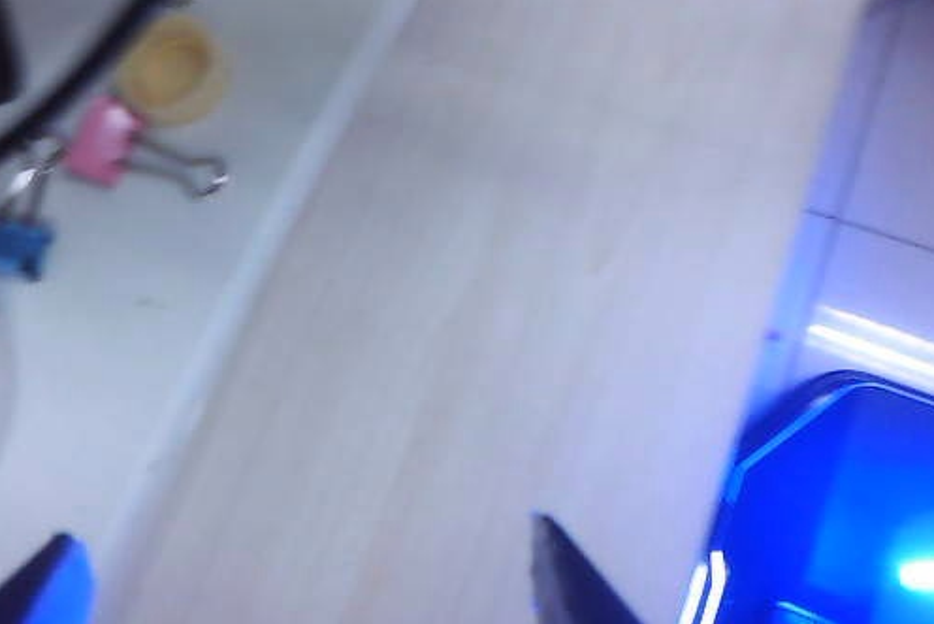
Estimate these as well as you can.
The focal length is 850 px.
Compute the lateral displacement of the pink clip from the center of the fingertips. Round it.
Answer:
left by 3 inches
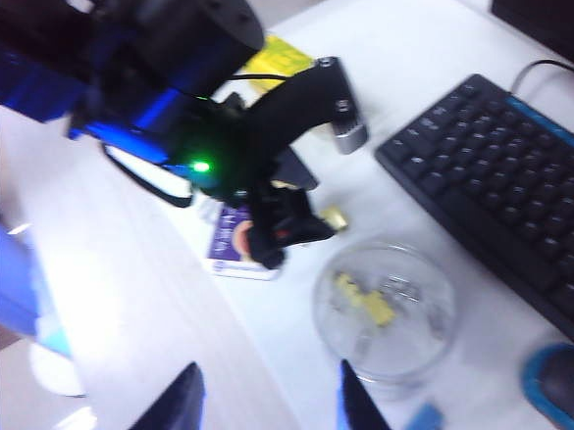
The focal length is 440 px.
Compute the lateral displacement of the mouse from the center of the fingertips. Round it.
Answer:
right by 7 inches
